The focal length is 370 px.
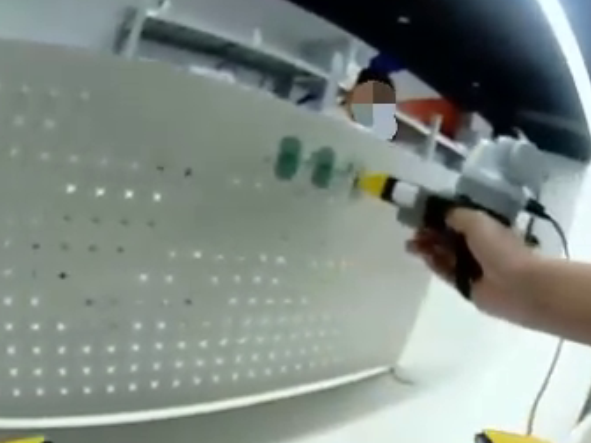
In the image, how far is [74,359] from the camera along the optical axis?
0.297m

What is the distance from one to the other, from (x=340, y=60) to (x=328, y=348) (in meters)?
2.733

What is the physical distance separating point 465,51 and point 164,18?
2.920m

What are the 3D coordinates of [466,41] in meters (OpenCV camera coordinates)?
(1.706, -1.810, 3.114)

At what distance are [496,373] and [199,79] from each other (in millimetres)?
846

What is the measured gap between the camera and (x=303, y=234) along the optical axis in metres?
0.427

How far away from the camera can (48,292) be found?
0.270m

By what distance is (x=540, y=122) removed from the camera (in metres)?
4.194

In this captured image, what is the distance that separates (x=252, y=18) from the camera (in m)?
2.871

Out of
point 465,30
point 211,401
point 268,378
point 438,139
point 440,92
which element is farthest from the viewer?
point 440,92

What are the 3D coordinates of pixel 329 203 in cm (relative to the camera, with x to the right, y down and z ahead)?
(4.0, -2.2, 43.8)

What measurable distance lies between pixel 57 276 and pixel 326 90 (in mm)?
2793

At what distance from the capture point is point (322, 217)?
0.438 meters

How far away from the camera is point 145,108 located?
0.285 m

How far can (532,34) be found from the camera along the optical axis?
259.8 cm

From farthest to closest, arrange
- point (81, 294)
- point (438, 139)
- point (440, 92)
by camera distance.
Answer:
1. point (440, 92)
2. point (438, 139)
3. point (81, 294)

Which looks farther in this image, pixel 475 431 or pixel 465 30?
pixel 465 30

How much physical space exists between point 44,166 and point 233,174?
173mm

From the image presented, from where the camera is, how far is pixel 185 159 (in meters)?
0.320

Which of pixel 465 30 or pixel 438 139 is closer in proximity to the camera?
pixel 465 30

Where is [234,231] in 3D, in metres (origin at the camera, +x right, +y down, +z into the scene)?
(-0.061, 0.009, 0.371)

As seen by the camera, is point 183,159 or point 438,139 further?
point 438,139

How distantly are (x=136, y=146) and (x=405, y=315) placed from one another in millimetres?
523
